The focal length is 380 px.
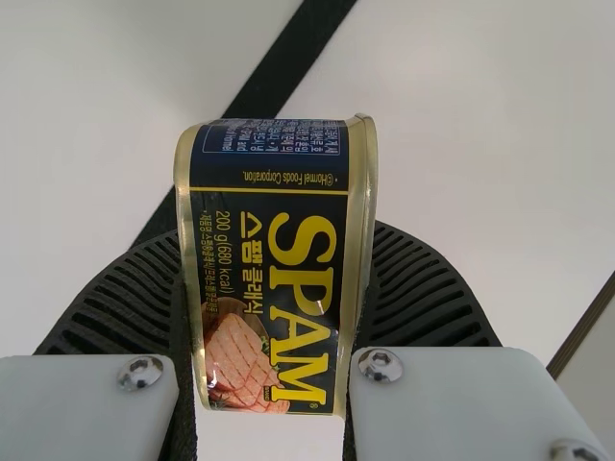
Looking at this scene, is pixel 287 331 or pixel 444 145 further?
pixel 444 145

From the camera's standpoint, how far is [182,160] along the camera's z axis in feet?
0.279

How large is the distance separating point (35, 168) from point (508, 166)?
0.923 ft

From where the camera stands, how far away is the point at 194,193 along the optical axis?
0.085 m

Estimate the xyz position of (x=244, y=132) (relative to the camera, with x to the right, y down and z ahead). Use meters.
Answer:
(-0.015, -0.023, 0.090)

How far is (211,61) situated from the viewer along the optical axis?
0.653ft

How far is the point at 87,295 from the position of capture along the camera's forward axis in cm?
8.4

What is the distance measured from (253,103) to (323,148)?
0.445 feet

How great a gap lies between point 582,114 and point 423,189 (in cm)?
13.1

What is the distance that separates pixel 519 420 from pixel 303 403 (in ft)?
0.199

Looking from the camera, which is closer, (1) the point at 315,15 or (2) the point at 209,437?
(1) the point at 315,15

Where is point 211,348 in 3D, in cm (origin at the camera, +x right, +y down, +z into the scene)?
(-2.5, 3.0, 9.7)

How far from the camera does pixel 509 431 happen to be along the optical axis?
5.3 centimetres

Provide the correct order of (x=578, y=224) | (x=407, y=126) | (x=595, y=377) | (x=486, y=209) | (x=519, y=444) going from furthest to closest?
(x=595, y=377) → (x=578, y=224) → (x=486, y=209) → (x=407, y=126) → (x=519, y=444)

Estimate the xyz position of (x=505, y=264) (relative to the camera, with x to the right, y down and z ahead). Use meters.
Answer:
(0.141, 0.025, 0.268)

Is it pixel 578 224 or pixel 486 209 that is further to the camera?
pixel 578 224

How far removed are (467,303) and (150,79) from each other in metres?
0.187

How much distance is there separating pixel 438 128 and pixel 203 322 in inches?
7.79

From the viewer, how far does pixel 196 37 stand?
19.5 cm

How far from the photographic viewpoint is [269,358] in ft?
0.319

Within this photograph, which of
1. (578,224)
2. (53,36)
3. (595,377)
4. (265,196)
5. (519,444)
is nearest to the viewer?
(519,444)

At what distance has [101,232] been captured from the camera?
201 mm

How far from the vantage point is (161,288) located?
0.295 feet
